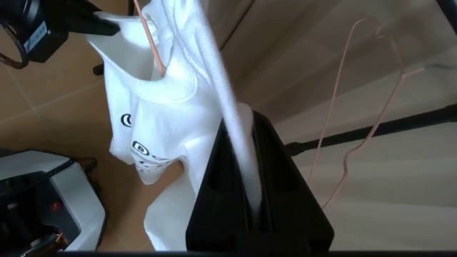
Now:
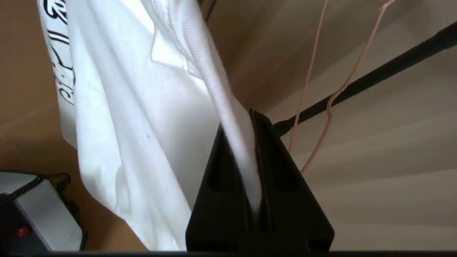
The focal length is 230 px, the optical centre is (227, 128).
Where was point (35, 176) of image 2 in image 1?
[68, 159]
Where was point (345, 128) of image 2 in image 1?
[356, 148]
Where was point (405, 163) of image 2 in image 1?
[407, 189]
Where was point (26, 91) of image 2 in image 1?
[60, 75]
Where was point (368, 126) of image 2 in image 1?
[377, 150]
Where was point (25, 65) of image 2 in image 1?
[60, 50]
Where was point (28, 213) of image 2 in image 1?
[61, 191]
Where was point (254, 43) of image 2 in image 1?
[278, 56]
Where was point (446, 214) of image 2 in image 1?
[440, 240]
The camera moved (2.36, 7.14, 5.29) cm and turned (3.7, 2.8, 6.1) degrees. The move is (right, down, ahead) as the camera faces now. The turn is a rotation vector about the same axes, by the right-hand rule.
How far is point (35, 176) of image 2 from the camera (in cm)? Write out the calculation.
In image 1: (68, 159)
Lens distortion: too large to triangulate
Depth ≈ 74.9 cm
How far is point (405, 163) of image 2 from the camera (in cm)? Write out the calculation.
In image 1: (407, 189)
Lens distortion: small
With the camera's turn undone = (407, 189) rotated by (-3.7, -2.8, -6.1) degrees = (398, 184)
Parallax in y = 184 - 163 = 21 px
Pixels from centre = 184 - 128 = 56 px
Depth = (focal length · move down - pixels from centre · move ahead) / parallax = (230 · 7.14 - 56 · 5.29) / 21 = (1642.2 - 296.24) / 21 = 1345.96 / 21 = 64.1 cm
